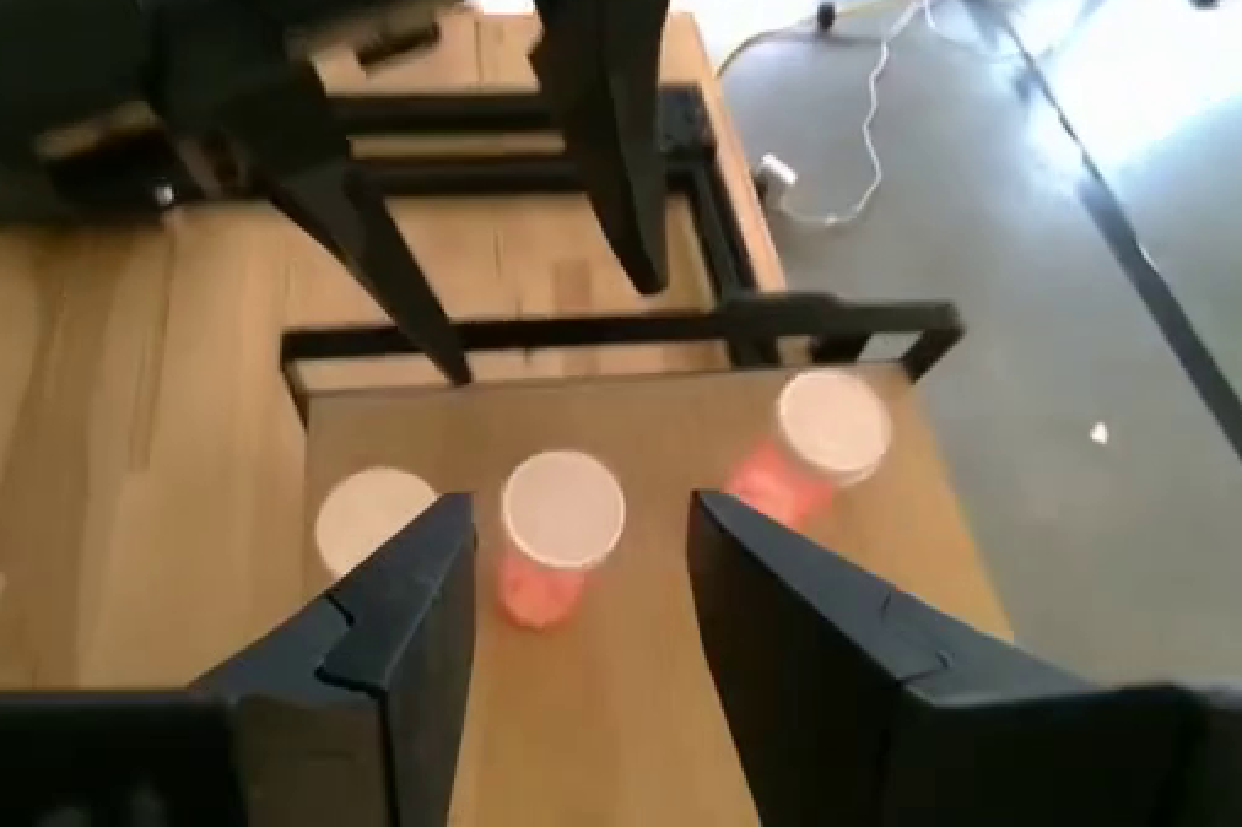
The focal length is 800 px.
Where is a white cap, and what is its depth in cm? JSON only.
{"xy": [833, 420], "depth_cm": 18.4}
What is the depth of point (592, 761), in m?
0.194
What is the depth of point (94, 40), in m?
0.145
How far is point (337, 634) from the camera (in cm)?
6.6
